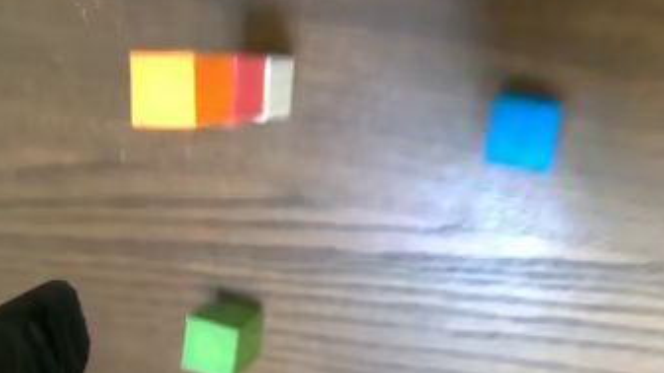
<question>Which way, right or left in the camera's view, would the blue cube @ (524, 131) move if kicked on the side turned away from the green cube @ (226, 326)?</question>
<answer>left</answer>
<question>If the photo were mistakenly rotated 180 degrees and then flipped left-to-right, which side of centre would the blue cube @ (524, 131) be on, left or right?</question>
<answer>right</answer>
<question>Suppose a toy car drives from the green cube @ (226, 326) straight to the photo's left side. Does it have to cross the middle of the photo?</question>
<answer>no</answer>
